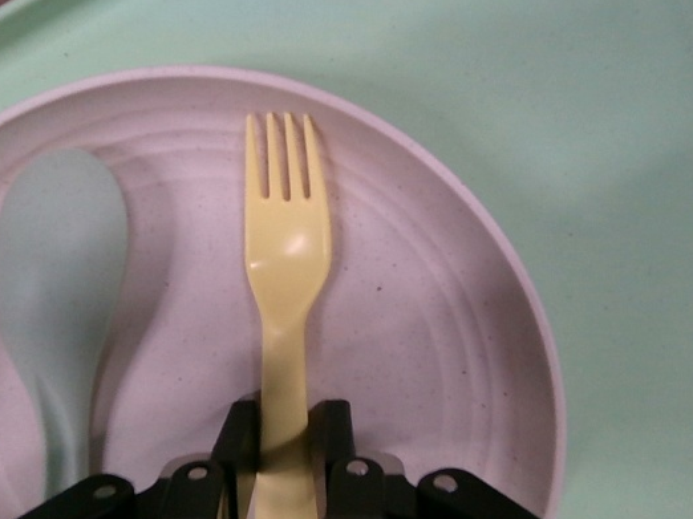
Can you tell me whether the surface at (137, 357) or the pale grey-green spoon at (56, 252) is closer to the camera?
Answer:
The pale grey-green spoon at (56, 252)
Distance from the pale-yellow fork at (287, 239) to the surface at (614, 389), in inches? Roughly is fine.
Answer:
4 in
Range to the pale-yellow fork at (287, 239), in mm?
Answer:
143 mm
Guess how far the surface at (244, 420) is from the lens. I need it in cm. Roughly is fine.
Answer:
15 cm
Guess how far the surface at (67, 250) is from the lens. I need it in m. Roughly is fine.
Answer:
0.13 m
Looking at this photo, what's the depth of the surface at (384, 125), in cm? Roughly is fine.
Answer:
12 cm
